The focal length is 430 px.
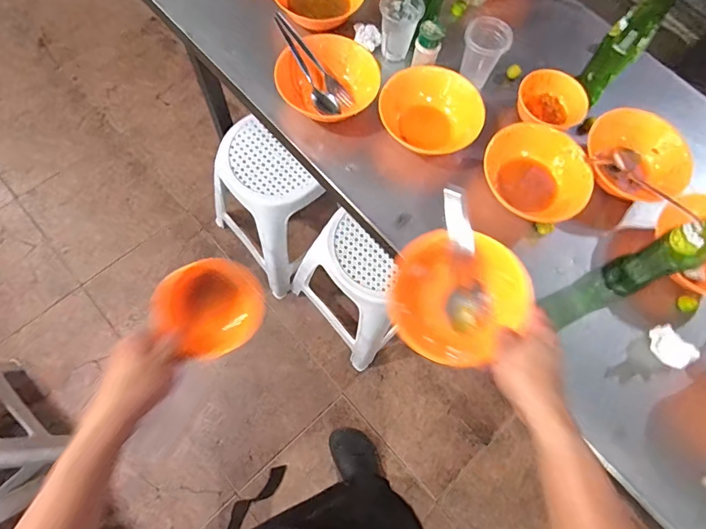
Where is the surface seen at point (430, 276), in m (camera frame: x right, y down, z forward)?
(0.098, 0.015, 0.549)

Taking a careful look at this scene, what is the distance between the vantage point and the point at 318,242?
1057mm

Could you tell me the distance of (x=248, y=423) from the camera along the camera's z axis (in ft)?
4.302

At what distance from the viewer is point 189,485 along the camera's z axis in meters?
1.252

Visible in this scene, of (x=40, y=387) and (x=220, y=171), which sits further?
(x=40, y=387)

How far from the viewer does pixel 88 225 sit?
59.00 inches

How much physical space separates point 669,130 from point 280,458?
121.8 centimetres

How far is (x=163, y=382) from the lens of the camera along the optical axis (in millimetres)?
432

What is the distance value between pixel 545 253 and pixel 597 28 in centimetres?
43.6

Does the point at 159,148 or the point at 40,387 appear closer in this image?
the point at 40,387

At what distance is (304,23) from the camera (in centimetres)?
73.8

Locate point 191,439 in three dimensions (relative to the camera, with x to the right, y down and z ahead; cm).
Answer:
(-47.7, 52.0, 128.4)

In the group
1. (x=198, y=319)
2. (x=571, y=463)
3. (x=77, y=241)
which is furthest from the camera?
(x=77, y=241)

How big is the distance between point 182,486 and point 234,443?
0.179 m

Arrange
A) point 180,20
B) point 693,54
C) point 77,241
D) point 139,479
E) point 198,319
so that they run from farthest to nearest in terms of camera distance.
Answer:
point 693,54, point 77,241, point 139,479, point 180,20, point 198,319

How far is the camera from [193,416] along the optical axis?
1299 mm

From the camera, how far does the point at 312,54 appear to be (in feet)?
2.259

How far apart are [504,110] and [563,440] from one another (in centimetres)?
57.1

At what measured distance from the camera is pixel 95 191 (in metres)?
1.522

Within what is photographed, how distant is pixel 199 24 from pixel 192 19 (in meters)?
0.013

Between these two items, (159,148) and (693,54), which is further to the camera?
(693,54)

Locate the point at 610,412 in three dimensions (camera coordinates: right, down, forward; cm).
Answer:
(33.7, 19.4, 56.9)

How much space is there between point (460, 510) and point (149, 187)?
1.456 m
